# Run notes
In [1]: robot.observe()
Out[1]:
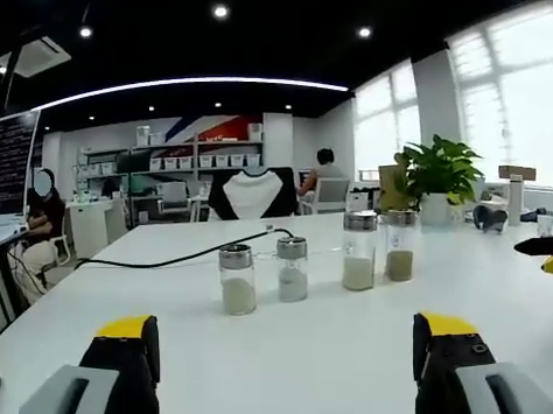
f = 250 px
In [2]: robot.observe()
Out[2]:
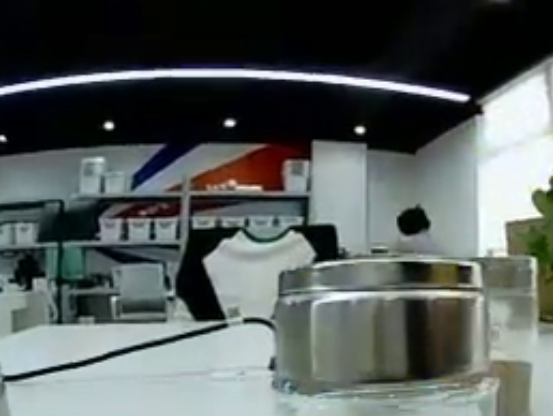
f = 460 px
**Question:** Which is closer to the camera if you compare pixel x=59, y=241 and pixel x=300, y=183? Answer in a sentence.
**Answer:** Pixel x=59, y=241 sits closer.

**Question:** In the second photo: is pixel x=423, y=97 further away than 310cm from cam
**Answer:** Yes

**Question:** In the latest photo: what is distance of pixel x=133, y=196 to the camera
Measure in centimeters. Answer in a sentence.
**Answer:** I'd say 516.9cm.

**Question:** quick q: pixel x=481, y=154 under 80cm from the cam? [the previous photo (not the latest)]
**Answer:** No

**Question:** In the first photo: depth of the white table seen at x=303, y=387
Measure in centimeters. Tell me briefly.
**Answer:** Estimated at 17.0cm.

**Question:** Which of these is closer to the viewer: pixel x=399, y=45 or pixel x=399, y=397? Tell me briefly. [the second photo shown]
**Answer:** Pixel x=399, y=397.

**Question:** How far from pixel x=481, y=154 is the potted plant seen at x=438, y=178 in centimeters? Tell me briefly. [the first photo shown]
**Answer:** Around 182.4cm, point to point.

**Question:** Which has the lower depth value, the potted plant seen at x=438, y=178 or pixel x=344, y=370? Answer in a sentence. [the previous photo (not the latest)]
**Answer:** Pretty sure it's pixel x=344, y=370.

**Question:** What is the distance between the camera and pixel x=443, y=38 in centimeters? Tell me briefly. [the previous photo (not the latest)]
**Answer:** 187.2cm from the camera.

